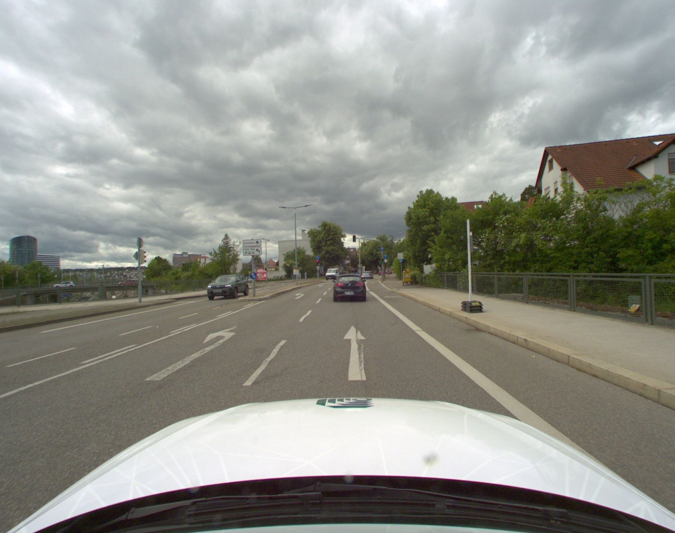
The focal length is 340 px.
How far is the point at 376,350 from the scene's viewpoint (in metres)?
6.75

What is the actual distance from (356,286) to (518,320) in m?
8.87

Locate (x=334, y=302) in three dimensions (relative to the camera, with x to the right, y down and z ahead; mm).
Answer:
(-180, 1814, 17353)

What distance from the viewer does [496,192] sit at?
21292 mm

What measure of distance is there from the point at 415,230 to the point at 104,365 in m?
24.4

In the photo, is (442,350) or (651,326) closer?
(442,350)

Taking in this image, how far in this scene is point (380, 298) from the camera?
1941 cm

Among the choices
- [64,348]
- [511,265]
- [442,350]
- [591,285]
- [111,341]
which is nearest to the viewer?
[442,350]

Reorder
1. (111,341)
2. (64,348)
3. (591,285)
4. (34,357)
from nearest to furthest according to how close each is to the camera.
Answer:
(34,357), (64,348), (111,341), (591,285)

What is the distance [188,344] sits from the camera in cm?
745

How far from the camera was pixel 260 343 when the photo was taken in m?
7.48

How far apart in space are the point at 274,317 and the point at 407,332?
534 cm

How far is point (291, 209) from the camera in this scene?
36.2 m

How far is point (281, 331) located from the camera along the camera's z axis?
353 inches

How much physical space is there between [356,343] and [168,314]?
10500 millimetres

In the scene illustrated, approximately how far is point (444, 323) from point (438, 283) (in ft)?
46.7

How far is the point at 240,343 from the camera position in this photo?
24.5ft

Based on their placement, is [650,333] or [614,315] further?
[614,315]

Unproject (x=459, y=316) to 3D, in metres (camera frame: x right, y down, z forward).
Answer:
(3.82, 1.56, 10.60)

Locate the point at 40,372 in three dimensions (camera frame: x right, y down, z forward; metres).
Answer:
(-4.94, 1.74, 5.68)

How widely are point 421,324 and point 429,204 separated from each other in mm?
19927

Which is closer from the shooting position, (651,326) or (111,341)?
(651,326)

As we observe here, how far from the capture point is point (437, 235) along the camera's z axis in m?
26.9
